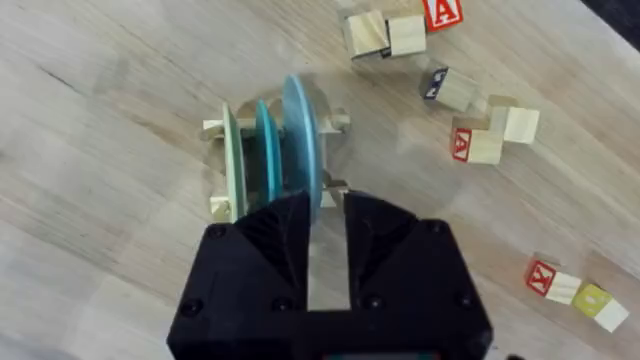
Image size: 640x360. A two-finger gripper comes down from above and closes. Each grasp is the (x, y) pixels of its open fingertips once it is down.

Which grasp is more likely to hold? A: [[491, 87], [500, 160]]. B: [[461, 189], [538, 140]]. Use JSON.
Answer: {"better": "A", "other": "slips"}

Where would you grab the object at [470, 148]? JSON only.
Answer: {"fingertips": [[483, 174], [500, 90]]}

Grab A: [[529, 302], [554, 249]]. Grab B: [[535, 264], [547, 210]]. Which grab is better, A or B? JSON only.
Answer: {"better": "A", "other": "finger_hits_object"}

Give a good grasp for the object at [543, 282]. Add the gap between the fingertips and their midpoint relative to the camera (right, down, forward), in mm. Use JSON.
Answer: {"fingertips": [[530, 305], [558, 248]], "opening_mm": 68, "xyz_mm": [232, 108, 385]}

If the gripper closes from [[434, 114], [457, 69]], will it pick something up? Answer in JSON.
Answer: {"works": true}

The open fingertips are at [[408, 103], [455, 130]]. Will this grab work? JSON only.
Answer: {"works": false, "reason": "slips"}

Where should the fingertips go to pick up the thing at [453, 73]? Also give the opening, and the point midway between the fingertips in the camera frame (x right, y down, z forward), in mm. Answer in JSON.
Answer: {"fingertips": [[429, 130], [461, 52]], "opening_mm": 75, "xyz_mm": [111, -76, 335]}

